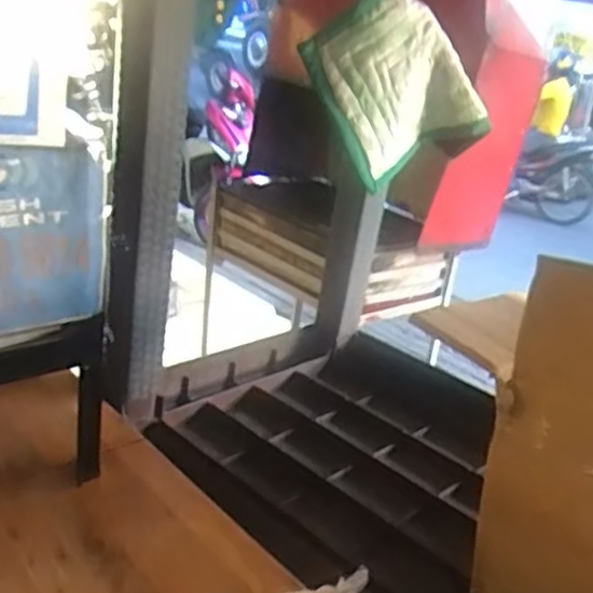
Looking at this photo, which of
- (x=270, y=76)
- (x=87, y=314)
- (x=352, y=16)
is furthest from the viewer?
(x=270, y=76)

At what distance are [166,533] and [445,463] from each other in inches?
22.65

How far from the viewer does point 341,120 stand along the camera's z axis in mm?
1317

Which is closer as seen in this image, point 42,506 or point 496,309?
point 42,506

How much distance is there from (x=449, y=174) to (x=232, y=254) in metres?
0.67

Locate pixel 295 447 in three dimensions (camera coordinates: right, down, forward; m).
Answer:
(-0.001, 0.251, 1.217)

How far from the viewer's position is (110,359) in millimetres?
1110

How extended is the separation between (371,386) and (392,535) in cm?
44.8

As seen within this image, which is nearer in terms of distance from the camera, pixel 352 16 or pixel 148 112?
pixel 148 112

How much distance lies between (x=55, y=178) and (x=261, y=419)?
2.082ft

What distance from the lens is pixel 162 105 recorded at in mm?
1001

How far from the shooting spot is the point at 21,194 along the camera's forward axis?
76.4cm

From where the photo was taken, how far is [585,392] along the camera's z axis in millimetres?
817

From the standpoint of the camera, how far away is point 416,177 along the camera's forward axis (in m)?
2.16

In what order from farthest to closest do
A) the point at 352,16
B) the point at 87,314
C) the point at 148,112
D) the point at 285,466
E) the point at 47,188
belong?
the point at 352,16
the point at 285,466
the point at 148,112
the point at 87,314
the point at 47,188

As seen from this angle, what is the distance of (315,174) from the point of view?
2190mm

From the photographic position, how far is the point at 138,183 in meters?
1.04

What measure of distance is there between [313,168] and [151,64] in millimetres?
1222

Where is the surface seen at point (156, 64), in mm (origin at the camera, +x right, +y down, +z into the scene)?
(-182, -302, 976)

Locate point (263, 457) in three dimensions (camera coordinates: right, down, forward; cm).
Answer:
(-5.1, 24.9, 113.3)

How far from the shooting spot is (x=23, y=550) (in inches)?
33.03

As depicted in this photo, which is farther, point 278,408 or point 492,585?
point 278,408

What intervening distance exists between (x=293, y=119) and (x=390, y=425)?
3.295 feet
